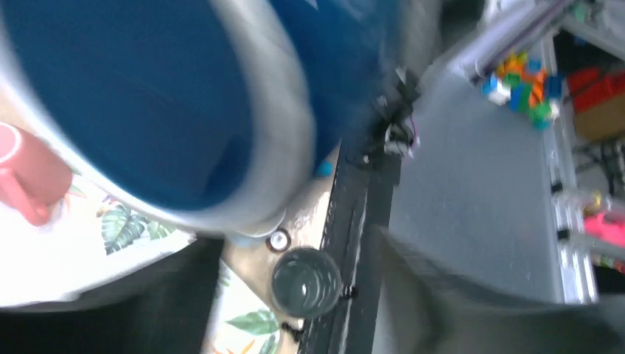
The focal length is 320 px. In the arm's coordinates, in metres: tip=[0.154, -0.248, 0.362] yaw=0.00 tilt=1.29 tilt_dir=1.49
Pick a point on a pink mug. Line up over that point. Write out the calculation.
Pink mug: pixel (35, 173)
Going straight down, the gripper lands at: (248, 297)
Offset right in the picture: about -0.256 m
Offset up in the picture: about 0.118 m
Picture right, in the arm's axes = (cos(yaw), sin(yaw)) = (cos(0.00), sin(0.00)) = (1.000, 0.000)
Picture up, in the arm's axes = (-sin(yaw), cos(yaw)) = (0.000, 1.000)
Move = offset right * picture right + offset up * picture up = -0.256 * (1.000, 0.000) + 0.118 * (0.000, 1.000) = (-0.256, 0.118) m
Target = tip + move = (0.154, -0.248) + (-0.256, 0.118) = (-0.102, -0.130) m
Distance to move = sqrt((-0.256)^2 + 0.118^2) = 0.282 m
Lined up to begin with (within 0.02 m)? 0.282 >= 0.02, so no
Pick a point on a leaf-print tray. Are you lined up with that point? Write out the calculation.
Leaf-print tray: pixel (244, 328)
Going straight down, the gripper lands at: (248, 297)
Offset right in the picture: about -0.001 m
Offset up in the picture: about -0.041 m
Picture right, in the arm's axes = (cos(yaw), sin(yaw)) = (cos(0.00), sin(0.00)) = (1.000, 0.000)
Picture up, in the arm's axes = (-sin(yaw), cos(yaw)) = (0.000, 1.000)
Move = offset right * picture right + offset up * picture up = -0.001 * (1.000, 0.000) + (-0.041) * (0.000, 1.000) = (-0.001, -0.041) m
Target = tip + move = (0.154, -0.248) + (-0.001, -0.041) = (0.153, -0.289) m
Distance to move = sqrt((-0.001)^2 + (-0.041)^2) = 0.041 m
Lined up (within 0.02 m)? 0.041 >= 0.02, so no
